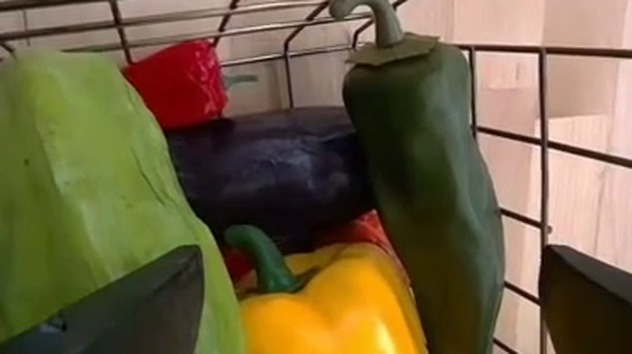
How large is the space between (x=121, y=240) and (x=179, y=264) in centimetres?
3.3

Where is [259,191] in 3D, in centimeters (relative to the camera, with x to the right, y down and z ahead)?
(-1.8, 0.5, 18.3)

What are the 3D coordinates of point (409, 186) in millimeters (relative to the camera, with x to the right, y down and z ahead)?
(27, 3, 157)

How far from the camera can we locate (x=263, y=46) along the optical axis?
21.5 cm

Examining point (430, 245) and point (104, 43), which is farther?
point (104, 43)

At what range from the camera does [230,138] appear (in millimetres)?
185

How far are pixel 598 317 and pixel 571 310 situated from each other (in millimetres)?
11

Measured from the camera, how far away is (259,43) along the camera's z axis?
214mm

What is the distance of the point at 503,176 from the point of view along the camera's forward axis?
0.265 meters

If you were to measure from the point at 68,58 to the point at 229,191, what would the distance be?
6.3 centimetres

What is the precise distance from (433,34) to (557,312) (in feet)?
0.508

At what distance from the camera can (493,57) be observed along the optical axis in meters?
0.247

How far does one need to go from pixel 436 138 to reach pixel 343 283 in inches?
1.88

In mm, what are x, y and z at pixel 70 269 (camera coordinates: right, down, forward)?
(-49, 19, 112)

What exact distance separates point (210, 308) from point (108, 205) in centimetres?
3.2

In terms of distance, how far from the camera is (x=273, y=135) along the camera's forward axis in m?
0.186

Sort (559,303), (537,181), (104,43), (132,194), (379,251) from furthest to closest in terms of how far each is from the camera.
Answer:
1. (537,181)
2. (104,43)
3. (379,251)
4. (132,194)
5. (559,303)

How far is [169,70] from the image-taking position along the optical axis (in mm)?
181

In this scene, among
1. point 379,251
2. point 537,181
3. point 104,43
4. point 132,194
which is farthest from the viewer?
point 537,181

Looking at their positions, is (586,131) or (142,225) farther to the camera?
(586,131)

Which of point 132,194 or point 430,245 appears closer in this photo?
point 132,194

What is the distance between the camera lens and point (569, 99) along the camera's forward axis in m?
0.265

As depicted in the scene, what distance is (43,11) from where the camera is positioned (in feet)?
0.621
